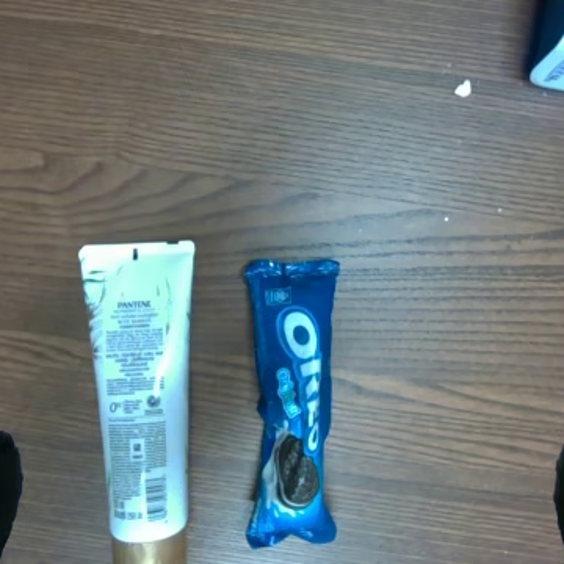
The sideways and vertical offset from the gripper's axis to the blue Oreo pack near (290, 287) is 0.5 cm right and 7.4 cm down.
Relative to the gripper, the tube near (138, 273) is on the left.
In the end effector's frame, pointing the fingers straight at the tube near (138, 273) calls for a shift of 9.5 cm left and 7.0 cm down.
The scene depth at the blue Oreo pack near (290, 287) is 32.8 cm.
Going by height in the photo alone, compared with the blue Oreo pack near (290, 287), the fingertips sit lower.
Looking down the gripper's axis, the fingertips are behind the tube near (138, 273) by 23.6 cm.
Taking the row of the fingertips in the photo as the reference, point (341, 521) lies below it.
